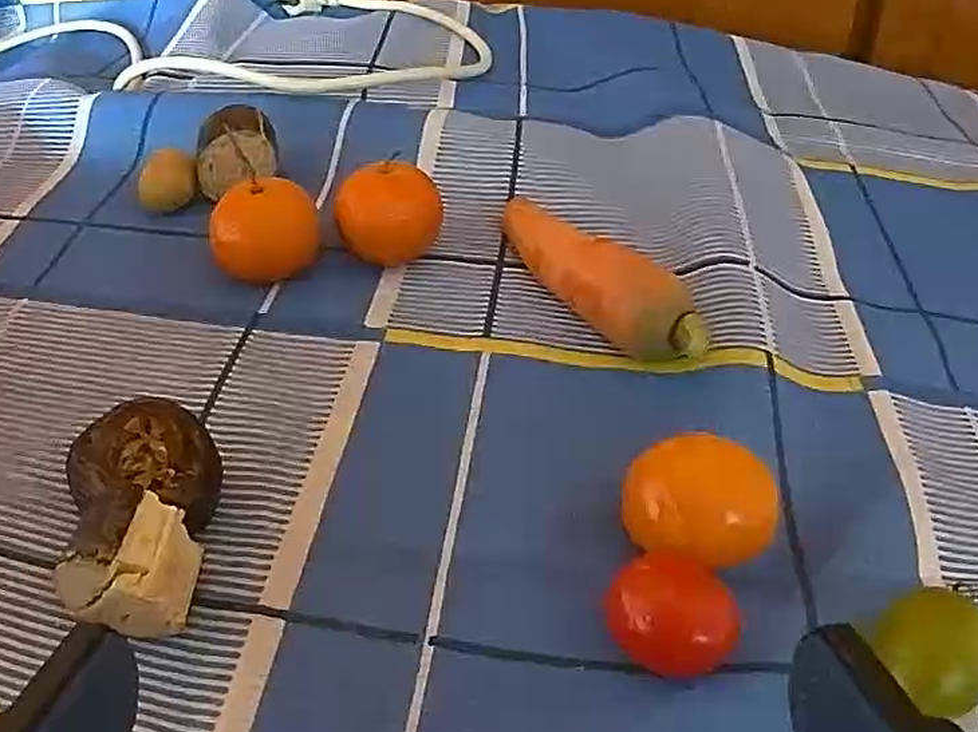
### The green tomato located at (935, 638) lands on which side, right or left, if the image is flipped side-to-side?
A: left
B: right
A

### Pulled directly away from the camera, would the carrot located at (608, 283) lead the way ahead of the green tomato located at (935, 638)?
A: no
B: yes
B

### Horizontally speaking, is the carrot located at (608, 283) between the green tomato located at (935, 638) and the right edge of the image?
A: no
B: yes
A

